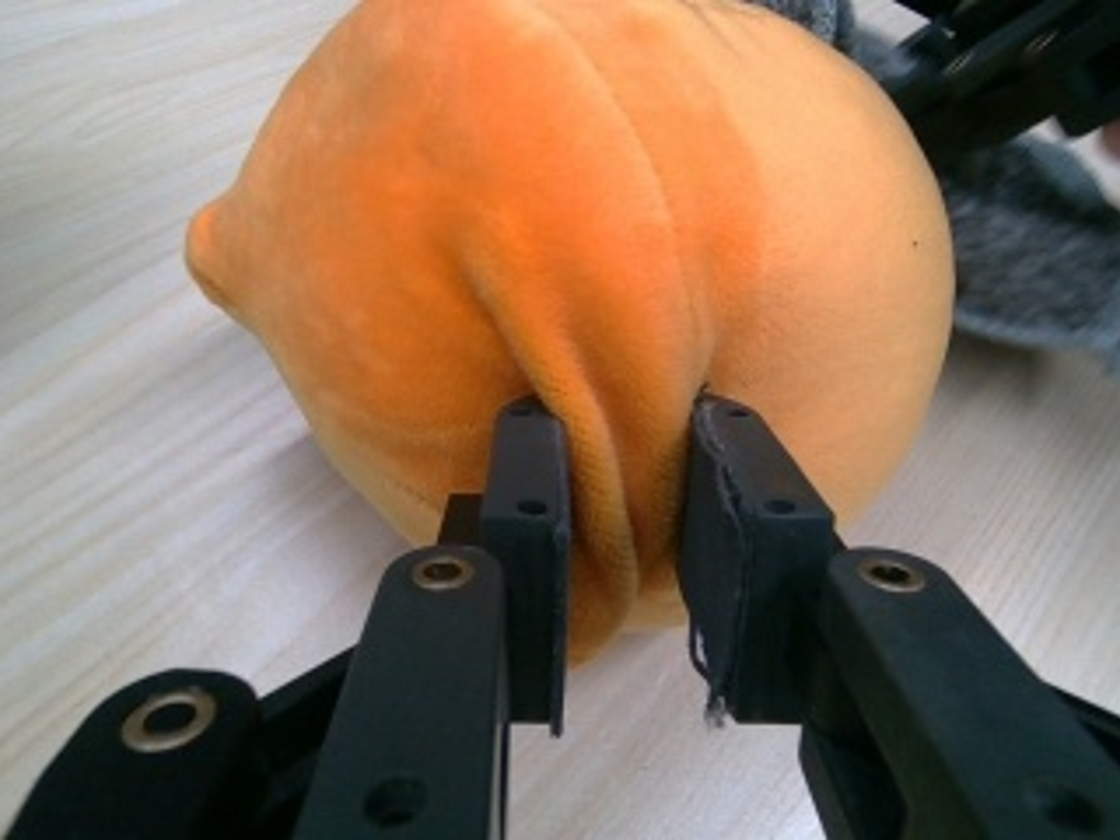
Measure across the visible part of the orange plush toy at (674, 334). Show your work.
True size ≈ 10.7 cm
Endpoints: (307, 64), (879, 485)
Size in the image = √((879 − 307)² + (485 − 64)²) = 710 px
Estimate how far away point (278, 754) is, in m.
0.06
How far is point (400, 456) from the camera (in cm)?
10.3
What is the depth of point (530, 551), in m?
0.07
